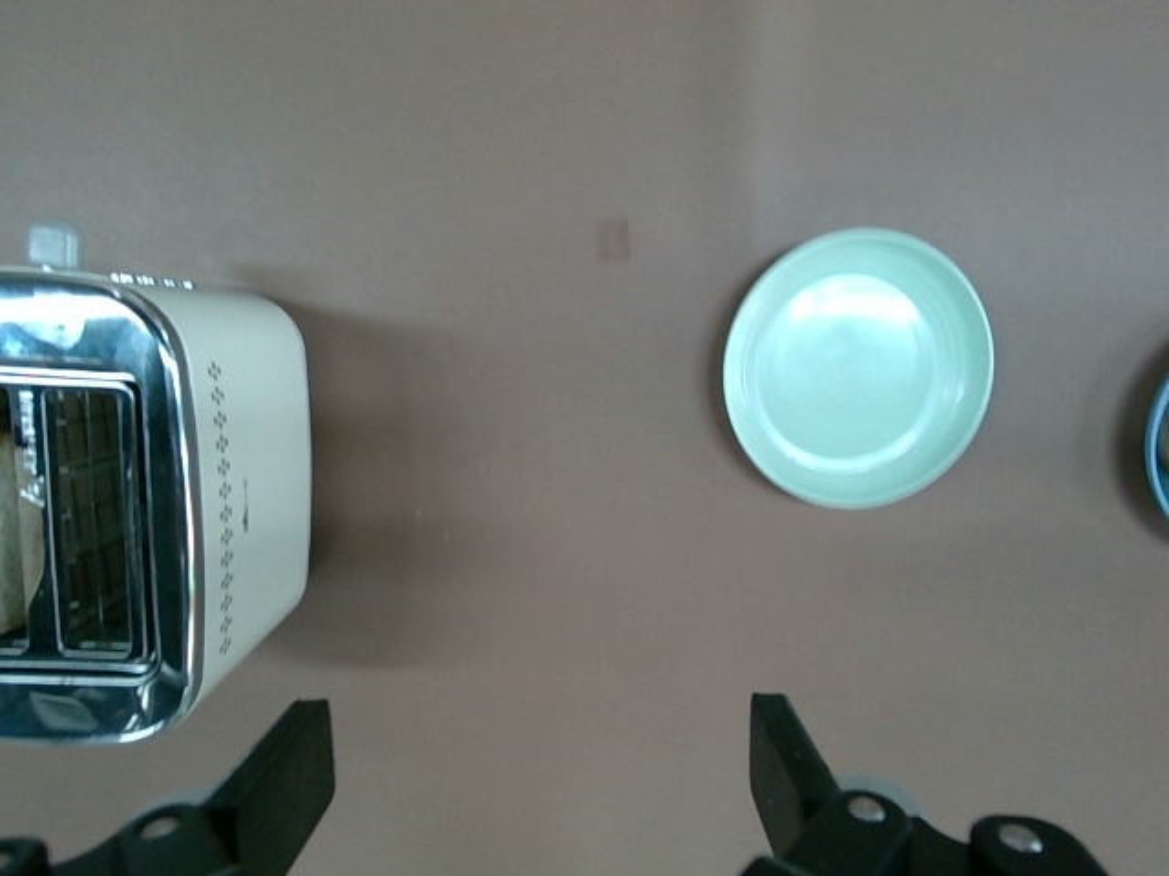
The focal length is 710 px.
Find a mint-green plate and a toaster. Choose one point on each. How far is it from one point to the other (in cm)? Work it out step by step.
Mint-green plate: at (859, 365), depth: about 52.7 cm
Toaster: at (156, 451), depth: about 34.8 cm
Difference in the image plane: about 42.1 cm
Depth difference = 52.7 - 34.8 = 17.9 cm
Distance = sqrt(difference in the image plane^2 + depth difference^2) = sqrt(42.1^2 + 17.9^2) = 45.7 cm
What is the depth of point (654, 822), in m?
0.591
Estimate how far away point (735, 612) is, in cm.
56.2
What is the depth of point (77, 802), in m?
0.579
